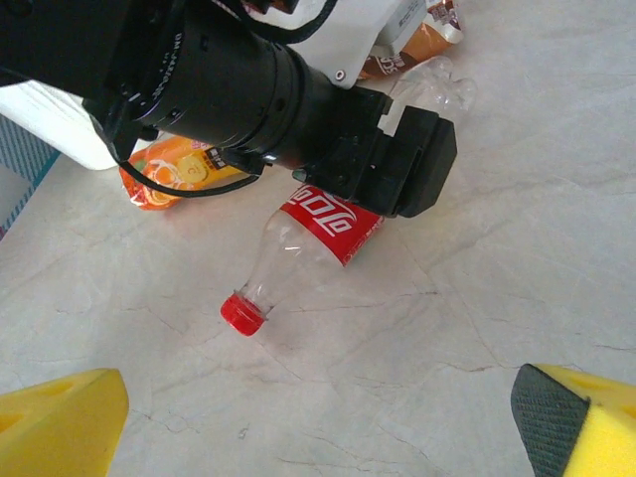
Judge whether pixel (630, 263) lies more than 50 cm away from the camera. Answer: no
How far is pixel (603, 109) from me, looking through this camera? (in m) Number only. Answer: 0.270
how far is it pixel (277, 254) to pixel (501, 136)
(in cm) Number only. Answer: 19.1
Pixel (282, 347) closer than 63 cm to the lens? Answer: yes
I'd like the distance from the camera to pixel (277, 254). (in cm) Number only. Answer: 27.0
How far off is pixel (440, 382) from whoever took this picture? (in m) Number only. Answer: 0.228
